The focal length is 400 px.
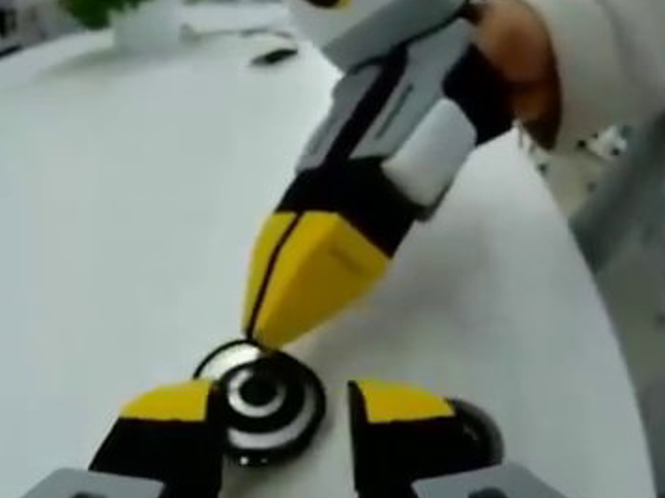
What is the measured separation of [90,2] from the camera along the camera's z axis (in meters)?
0.502

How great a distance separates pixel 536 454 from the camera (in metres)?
0.132

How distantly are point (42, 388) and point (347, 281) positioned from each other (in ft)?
0.442

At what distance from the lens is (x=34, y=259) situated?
0.186 meters

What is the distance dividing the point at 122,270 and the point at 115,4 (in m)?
0.602

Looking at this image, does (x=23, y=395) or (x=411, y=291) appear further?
(x=411, y=291)

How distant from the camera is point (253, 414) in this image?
0.123 meters

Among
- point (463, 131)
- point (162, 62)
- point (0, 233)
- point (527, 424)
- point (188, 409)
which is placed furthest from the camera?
point (162, 62)

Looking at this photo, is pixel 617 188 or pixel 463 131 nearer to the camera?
pixel 463 131

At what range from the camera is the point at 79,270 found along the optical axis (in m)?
0.186

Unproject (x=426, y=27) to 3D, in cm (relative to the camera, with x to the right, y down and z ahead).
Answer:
(3.9, -8.4, 13.5)

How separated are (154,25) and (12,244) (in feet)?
1.920

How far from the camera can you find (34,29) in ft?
4.649

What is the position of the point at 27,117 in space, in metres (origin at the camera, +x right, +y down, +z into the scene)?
(-0.370, -0.152, 0.362)

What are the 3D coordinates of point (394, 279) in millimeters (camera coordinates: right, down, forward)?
(32, 16, 208)

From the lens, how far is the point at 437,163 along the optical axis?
0.117 m

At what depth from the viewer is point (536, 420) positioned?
14.4 centimetres

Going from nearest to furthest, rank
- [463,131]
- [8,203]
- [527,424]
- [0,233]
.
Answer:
[463,131] → [527,424] → [0,233] → [8,203]

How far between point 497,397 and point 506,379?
0.46 inches

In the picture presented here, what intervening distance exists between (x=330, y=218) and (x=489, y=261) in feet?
0.470

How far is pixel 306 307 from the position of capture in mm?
124

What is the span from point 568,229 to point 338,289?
0.218 meters

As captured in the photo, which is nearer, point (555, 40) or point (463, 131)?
point (463, 131)
